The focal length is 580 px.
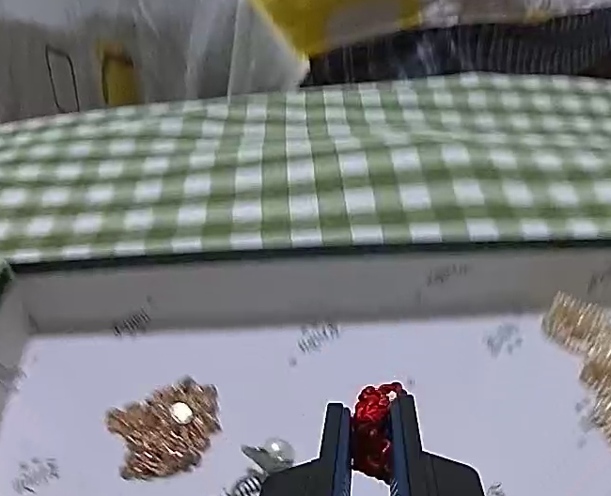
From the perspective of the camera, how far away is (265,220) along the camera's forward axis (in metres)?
0.288

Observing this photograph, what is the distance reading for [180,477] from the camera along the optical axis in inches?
6.85

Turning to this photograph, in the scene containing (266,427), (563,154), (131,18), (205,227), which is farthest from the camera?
(131,18)

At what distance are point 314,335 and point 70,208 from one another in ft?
0.558

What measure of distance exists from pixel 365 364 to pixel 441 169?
0.139 metres

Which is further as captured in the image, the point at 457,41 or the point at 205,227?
the point at 457,41

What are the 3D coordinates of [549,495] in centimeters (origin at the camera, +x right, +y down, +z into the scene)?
(7.7, 8.0, 16.1)

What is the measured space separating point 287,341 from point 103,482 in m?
0.088

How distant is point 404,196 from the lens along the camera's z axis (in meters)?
0.293

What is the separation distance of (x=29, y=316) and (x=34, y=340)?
1.0cm

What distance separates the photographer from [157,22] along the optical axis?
0.538 meters

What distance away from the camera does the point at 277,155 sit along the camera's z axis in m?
0.330

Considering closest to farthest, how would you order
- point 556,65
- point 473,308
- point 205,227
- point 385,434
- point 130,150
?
point 385,434 < point 473,308 < point 205,227 < point 130,150 < point 556,65

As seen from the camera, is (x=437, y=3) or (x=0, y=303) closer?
(x=0, y=303)

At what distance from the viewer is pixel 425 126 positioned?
395mm

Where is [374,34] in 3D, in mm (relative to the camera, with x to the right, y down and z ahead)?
(66, -218, 555)

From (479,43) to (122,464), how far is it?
0.685 metres

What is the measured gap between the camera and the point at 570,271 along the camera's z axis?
220 millimetres

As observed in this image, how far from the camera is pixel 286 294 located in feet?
0.725

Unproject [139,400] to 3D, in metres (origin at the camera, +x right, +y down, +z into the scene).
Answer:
(-0.061, 0.054, 0.199)

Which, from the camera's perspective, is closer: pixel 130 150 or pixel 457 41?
pixel 130 150

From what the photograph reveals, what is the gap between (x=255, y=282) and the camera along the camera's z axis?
218 millimetres

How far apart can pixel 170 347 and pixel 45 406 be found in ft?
0.181
